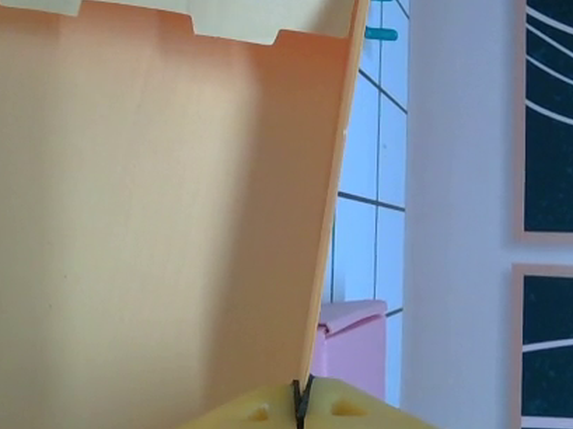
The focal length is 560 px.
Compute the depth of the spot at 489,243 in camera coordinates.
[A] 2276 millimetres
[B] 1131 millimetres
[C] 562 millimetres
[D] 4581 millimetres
C
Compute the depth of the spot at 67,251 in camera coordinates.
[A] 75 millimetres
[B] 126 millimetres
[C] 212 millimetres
B
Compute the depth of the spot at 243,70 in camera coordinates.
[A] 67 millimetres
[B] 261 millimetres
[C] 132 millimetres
C
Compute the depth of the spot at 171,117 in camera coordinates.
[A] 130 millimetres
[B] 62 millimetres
A
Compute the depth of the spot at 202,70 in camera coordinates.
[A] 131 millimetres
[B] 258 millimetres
A
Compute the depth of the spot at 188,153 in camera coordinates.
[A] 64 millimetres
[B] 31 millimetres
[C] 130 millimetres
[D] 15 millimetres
C
